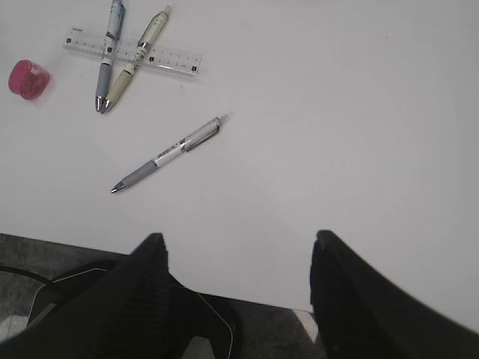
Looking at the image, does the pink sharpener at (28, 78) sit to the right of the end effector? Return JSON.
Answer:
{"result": false}
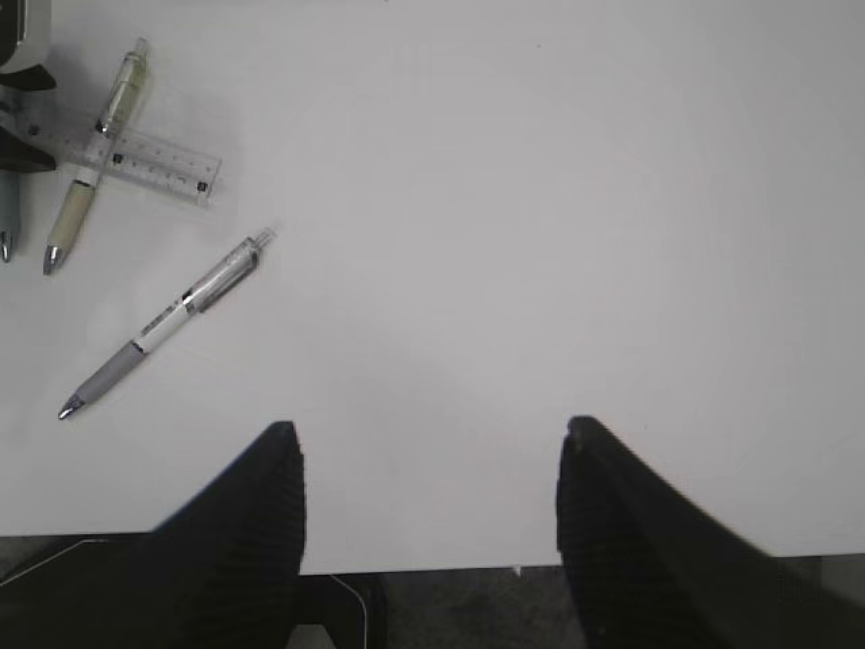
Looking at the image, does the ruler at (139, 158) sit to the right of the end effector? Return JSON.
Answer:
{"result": false}
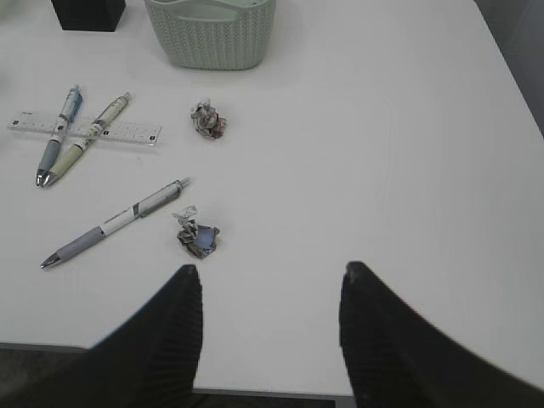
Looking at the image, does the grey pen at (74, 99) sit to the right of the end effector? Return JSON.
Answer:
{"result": false}
